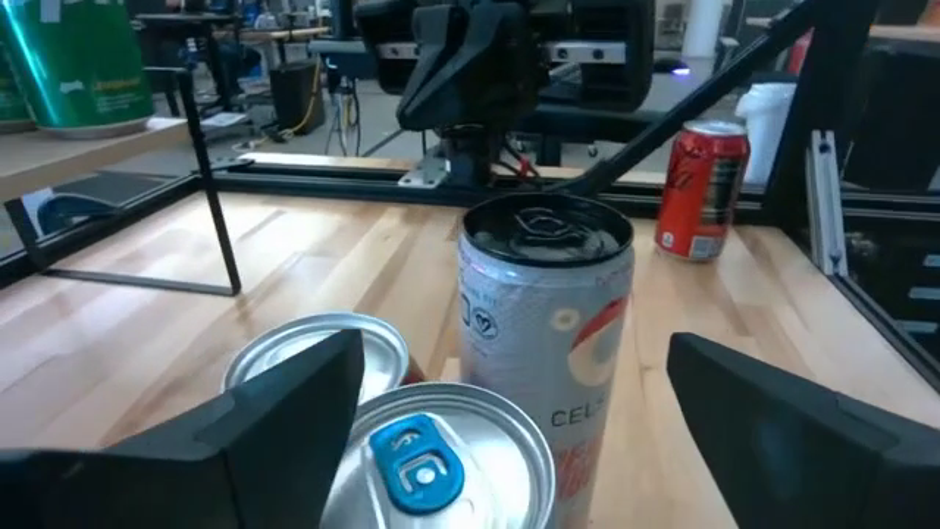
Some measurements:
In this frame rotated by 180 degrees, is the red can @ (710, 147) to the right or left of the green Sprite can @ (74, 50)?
left
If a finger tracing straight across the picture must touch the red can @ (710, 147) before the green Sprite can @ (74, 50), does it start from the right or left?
right
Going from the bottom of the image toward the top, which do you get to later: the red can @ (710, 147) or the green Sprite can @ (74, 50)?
the green Sprite can
